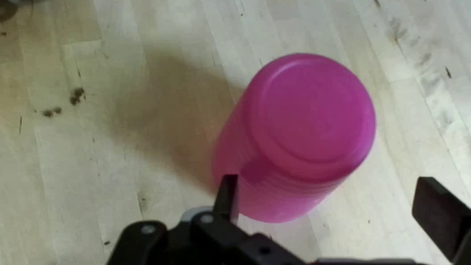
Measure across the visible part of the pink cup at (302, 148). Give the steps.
Actual size ≈ 5.8 cm
Edges: (246, 88), (337, 186)
Size in the image = sqrt((337 - 246)^2 + (186 - 88)^2) = 134 px
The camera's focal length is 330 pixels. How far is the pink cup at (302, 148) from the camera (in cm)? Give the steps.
Distance from the camera = focal length * actual size / size in the image = 330 * 5.8 / 134 = 14.3 cm
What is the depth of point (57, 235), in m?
0.178
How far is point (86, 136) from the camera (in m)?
0.195
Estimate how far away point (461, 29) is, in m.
0.274
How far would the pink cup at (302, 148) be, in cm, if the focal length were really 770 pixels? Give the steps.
Distance from the camera = focal length * actual size / size in the image = 770 * 5.8 / 134 = 33.3 cm
